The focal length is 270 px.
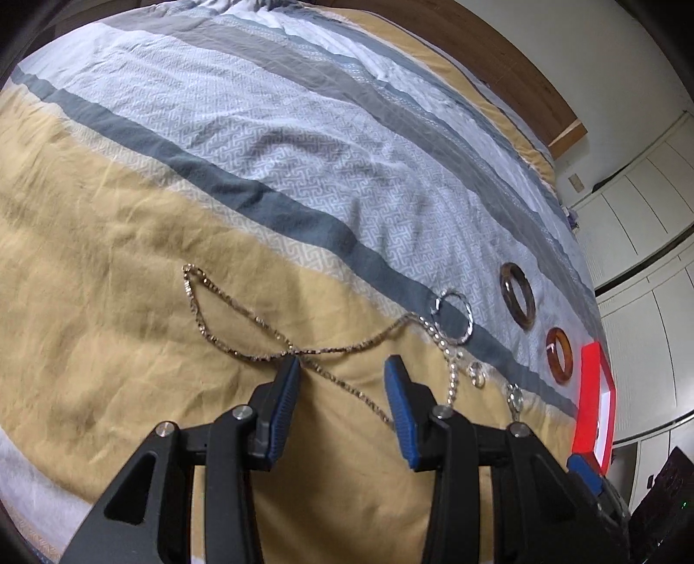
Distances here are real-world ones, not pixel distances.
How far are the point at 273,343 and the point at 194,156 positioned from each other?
0.124 meters

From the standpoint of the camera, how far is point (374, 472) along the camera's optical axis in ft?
0.347

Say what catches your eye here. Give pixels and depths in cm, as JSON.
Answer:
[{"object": "bedspread", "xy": [304, 174], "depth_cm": 16.3}]

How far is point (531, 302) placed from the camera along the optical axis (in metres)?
0.263

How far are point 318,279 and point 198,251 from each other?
0.208 ft

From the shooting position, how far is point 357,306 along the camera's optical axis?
0.467 feet

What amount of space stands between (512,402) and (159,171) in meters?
0.309

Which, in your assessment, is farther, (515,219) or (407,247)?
(515,219)

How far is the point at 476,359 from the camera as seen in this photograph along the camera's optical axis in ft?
0.577

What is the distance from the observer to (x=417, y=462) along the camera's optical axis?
6.3cm

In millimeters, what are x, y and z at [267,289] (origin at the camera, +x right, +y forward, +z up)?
(-36, 124, 1)

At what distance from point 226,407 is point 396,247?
139 mm

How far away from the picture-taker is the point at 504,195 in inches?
15.28

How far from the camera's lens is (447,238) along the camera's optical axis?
0.209 metres

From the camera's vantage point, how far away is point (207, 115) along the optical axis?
0.147 meters

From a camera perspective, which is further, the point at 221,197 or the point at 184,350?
the point at 221,197

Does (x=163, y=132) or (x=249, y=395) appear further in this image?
(x=163, y=132)

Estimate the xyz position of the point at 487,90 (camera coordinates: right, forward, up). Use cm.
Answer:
(74.8, 93.2, 104.9)
